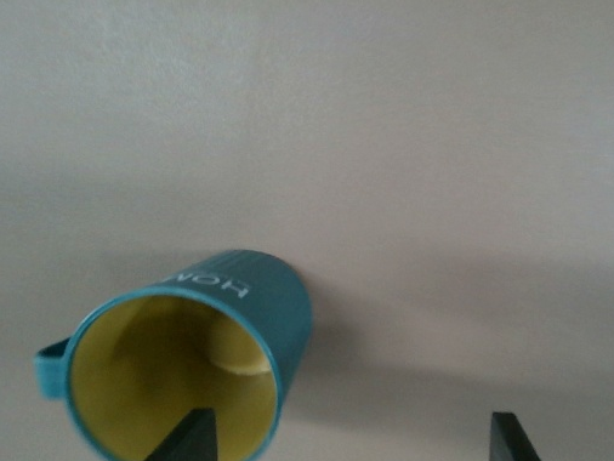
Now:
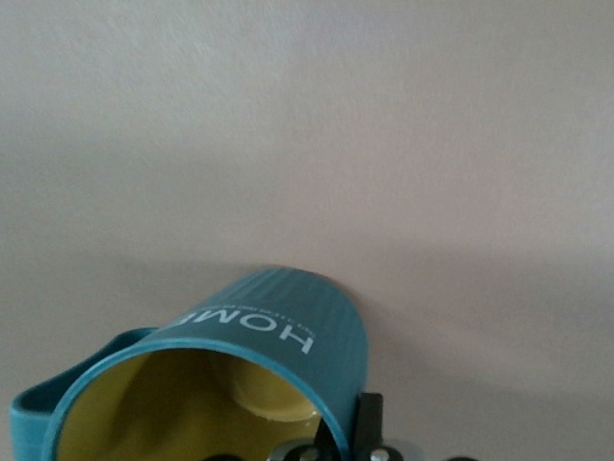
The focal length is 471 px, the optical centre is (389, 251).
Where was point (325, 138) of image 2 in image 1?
[282, 129]
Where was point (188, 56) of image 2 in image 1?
[167, 69]
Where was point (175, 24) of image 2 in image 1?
[155, 45]
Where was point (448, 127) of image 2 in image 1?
[380, 114]
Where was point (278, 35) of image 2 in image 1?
[238, 48]
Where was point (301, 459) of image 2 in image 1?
on the gripper
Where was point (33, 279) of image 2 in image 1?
[51, 261]
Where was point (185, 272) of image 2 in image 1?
[175, 247]
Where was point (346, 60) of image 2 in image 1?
[294, 64]
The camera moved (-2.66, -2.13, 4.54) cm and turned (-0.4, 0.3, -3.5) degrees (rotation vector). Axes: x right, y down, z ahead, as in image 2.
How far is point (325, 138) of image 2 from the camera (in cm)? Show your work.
Match in image 1: (282, 129)
Lens distortion: small
Without the rotation = (282, 129) rotated by (0.4, -0.3, 3.5) degrees = (287, 119)
Shift in x = 287 - 325 = -38 px
Pixels from centre = 287 - 389 = -102 px
Depth = (focal length * move right - pixels from centre * move ahead) / shift = (471 * (-2.66) - (-102) * 4.54) / (-38) = (-1252.86 - (-463.08)) / (-38) = -789.78 / (-38) = 20.8 cm
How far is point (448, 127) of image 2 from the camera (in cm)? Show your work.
Match in image 1: (380, 114)
Lens distortion: small
Without the rotation = (380, 114) rotated by (0.4, -0.3, 3.5) degrees = (386, 110)
Shift in x = 386 - 448 = -62 px
Pixels from centre = 386 - 389 = -3 px
Depth = (focal length * move right - pixels from centre * move ahead) / shift = (471 * (-2.66) - (-3) * 4.54) / (-62) = (-1252.86 - (-13.62)) / (-62) = -1239.24 / (-62) = 20.0 cm
